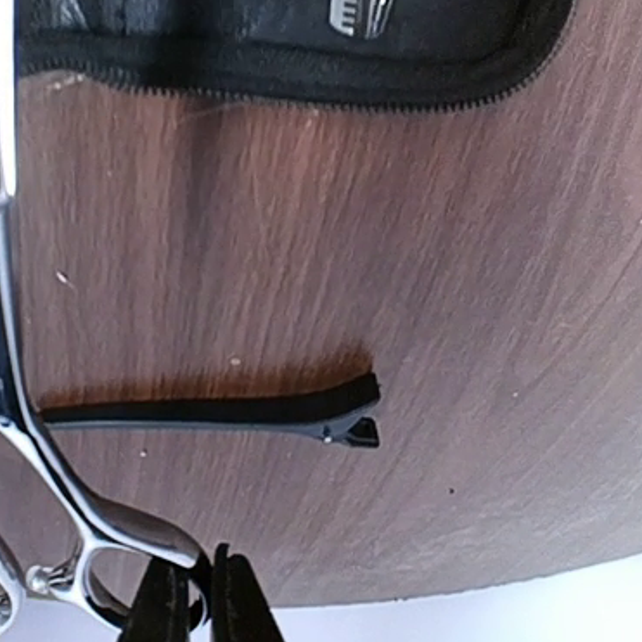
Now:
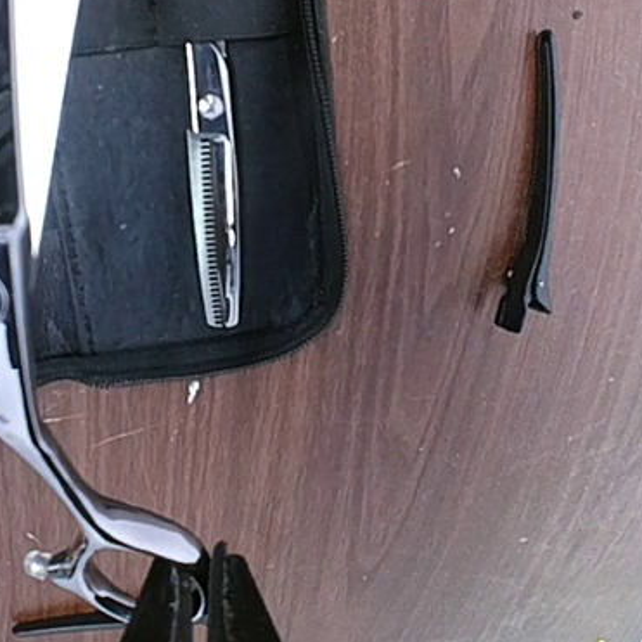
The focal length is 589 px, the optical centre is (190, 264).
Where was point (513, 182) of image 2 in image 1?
out of view
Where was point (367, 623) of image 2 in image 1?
[494, 455]
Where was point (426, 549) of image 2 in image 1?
[595, 370]
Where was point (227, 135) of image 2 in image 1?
out of view
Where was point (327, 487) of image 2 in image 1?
[518, 250]
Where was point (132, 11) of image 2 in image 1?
out of view
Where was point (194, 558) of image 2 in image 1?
on the gripper
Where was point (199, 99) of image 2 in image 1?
out of view
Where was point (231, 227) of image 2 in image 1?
out of view
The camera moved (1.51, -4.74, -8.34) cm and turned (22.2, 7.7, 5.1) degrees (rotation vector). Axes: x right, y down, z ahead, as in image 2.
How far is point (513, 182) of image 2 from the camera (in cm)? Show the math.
Same point in image 1: out of view, so can't triangulate
Depth ≈ 20.2 cm
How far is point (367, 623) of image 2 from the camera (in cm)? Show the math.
Same point in image 1: (494, 455)
Lens distortion: too large to triangulate
Depth ≈ 27.5 cm
